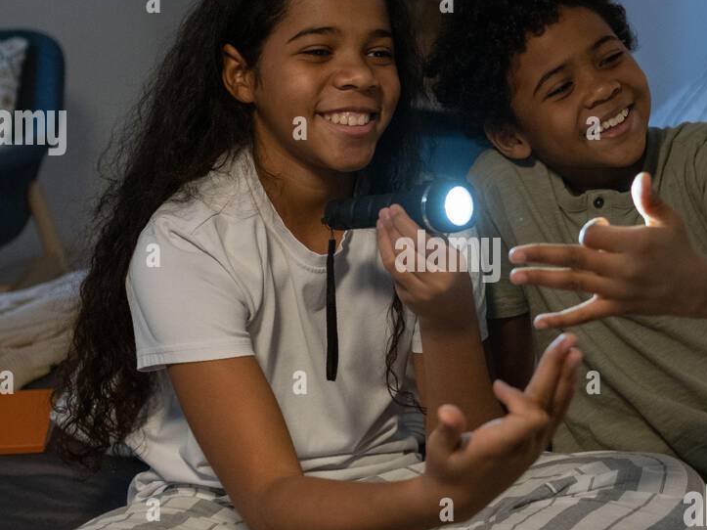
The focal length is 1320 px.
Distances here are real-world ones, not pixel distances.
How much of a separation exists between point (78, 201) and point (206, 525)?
275cm

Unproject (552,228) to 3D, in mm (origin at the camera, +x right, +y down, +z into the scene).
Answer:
(211, -39, 1387)

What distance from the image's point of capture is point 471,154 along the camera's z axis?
6.91 ft

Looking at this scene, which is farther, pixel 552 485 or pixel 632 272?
pixel 552 485

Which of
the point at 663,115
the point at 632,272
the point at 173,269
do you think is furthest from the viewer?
the point at 663,115

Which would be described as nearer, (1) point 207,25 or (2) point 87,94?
(1) point 207,25

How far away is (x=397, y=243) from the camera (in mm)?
1141

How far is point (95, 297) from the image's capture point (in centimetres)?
142

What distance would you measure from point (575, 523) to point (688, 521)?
113 mm

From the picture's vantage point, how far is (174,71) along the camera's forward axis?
55.0 inches

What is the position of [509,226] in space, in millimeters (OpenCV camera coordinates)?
(168, -42, 1413)

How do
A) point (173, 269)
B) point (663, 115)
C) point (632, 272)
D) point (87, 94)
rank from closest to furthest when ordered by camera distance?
point (632, 272) < point (173, 269) < point (663, 115) < point (87, 94)

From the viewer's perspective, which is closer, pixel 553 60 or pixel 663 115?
pixel 553 60

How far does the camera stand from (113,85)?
4083 millimetres

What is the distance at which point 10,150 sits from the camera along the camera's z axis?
117 inches

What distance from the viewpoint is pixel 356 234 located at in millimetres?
1353

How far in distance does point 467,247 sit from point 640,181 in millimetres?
292

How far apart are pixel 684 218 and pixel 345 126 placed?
372mm

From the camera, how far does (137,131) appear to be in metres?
1.47

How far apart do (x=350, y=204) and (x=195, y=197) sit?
0.53 feet

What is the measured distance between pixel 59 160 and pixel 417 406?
2919 millimetres

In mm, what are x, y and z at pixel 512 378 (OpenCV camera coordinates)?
(176, 126, 1445)

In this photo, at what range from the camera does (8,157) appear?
295 centimetres
